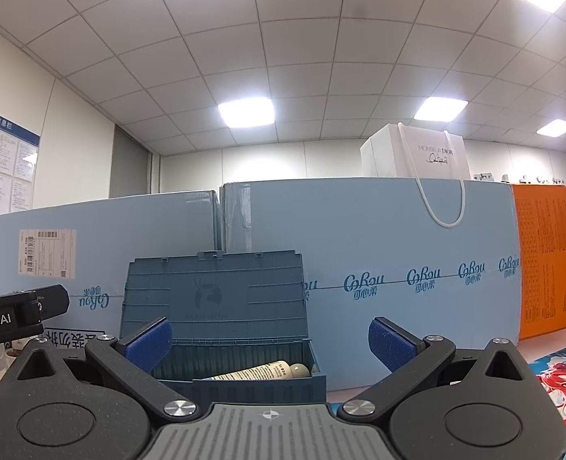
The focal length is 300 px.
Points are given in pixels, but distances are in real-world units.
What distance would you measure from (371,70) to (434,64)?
0.640 meters

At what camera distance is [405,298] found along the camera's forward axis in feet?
1.204

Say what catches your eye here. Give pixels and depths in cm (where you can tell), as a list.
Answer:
- dark blue plastic crate [238, 374]
- orange box [544, 261]
- cream tube [259, 371]: 24.6 cm
- blue boxes [402, 261]: 37.3 cm
- white paper bag [414, 155]: 41.7 cm

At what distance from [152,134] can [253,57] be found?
1.880 metres

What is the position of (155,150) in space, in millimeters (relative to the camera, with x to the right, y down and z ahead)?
(-1820, -1168, 4024)

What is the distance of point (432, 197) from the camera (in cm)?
38.9

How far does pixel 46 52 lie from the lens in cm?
156.1

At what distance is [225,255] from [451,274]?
0.304m

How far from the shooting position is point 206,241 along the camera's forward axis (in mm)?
388

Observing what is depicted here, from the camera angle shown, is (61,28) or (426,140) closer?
(426,140)

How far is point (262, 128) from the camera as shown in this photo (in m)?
3.746

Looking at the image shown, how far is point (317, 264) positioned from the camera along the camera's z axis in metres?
0.368

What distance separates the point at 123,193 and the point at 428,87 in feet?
12.078

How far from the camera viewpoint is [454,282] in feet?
1.226

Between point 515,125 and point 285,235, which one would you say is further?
point 515,125

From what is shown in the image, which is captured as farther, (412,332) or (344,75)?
(344,75)

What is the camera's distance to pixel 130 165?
3474mm

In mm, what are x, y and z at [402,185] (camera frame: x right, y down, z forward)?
(162, -61, 390)
